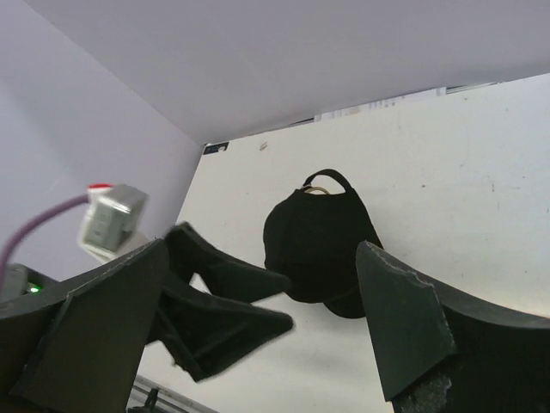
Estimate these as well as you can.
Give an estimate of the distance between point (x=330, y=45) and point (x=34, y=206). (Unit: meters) About 0.760 m.
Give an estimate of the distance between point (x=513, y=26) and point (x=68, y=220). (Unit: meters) About 1.021 m.
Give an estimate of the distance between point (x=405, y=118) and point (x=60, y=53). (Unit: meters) About 0.841 m.
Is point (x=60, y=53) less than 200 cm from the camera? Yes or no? Yes.
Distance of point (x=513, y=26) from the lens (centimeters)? About 57.2 cm.
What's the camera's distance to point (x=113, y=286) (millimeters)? About 101 mm.
